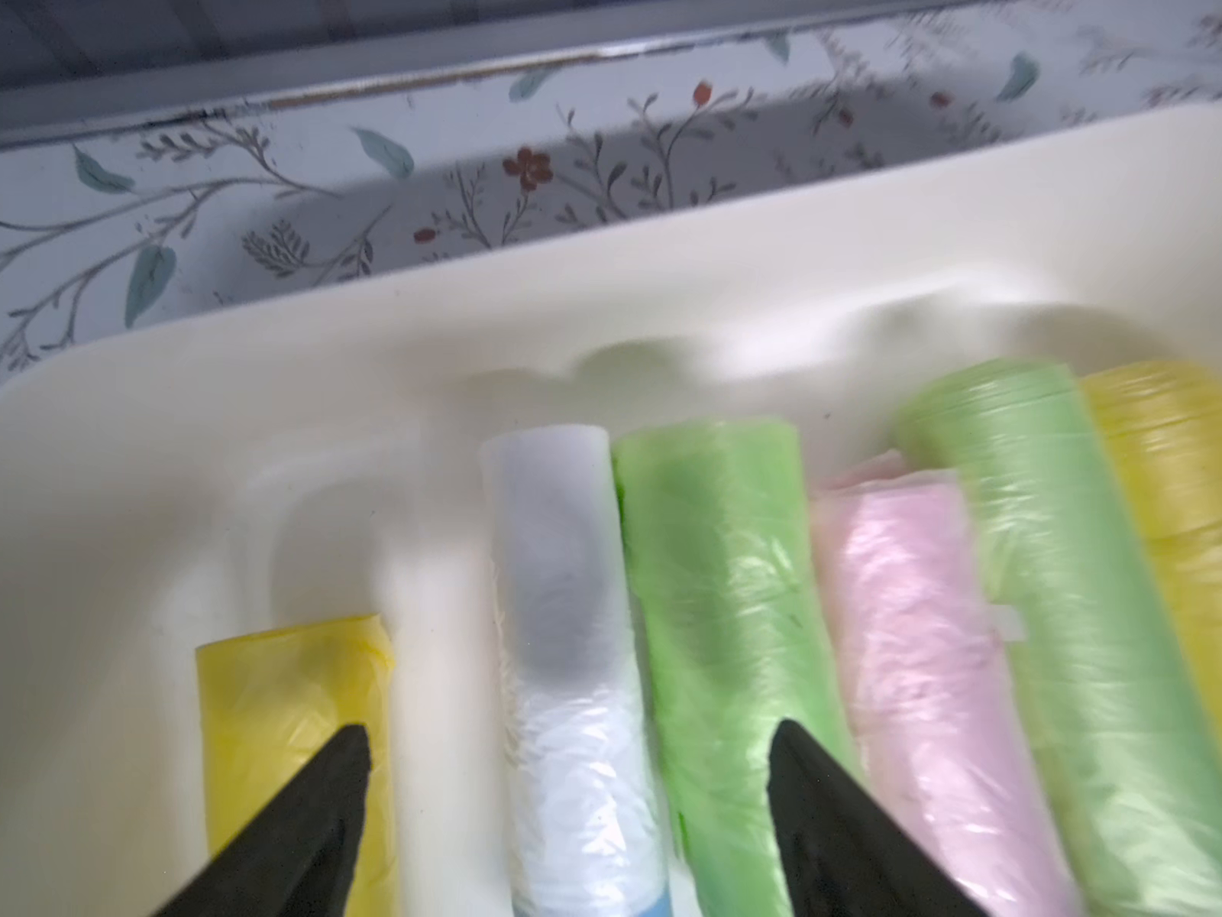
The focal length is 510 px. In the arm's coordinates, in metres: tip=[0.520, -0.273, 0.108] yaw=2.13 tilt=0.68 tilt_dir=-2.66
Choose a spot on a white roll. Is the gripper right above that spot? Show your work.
White roll: at (562, 604)
Where the gripper would land: (556, 702)
Offset right in the picture ≈ 0.001 m
Offset up in the picture ≈ 0.023 m
Picture right, in the arm's axes = (cos(yaw), sin(yaw)) = (cos(2.13), sin(2.13)) = (-0.531, 0.848)
Picture up, in the arm's axes = (-sin(yaw), cos(yaw)) = (-0.848, -0.531)
Move = offset right × picture right + offset up × picture up = 0.001 × (-0.531, 0.848) + 0.023 × (-0.848, -0.531) = (-0.020, -0.011) m
Goal = tip + move = (0.520, -0.273) + (-0.020, -0.011) = (0.500, -0.284) m
Length of the move = √((-0.020)² + (-0.011)²) = 0.023 m
Lined up (within 0.02 m)? 0.023 ≥ 0.02, so no
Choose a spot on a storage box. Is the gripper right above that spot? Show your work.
Storage box: at (69, 491)
Where the gripper would land: (556, 702)
Offset right in the picture ≈ -0.125 m
Offset up in the picture ≈ 0.050 m
Picture right, in the arm's axes = (cos(yaw), sin(yaw)) = (cos(2.13), sin(2.13)) = (-0.531, 0.848)
Picture up, in the arm's axes = (-sin(yaw), cos(yaw)) = (-0.848, -0.531)
Move = offset right × picture right + offset up × picture up = -0.125 × (-0.531, 0.848) + 0.050 × (-0.848, -0.531) = (0.024, -0.133) m
Goal = tip + move = (0.520, -0.273) + (0.024, -0.133) = (0.544, -0.406) m
Length of the move = √(0.024² + (-0.133)²) = 0.135 m
Lined up (within 0.02 m)? 0.135 ≥ 0.02, so no
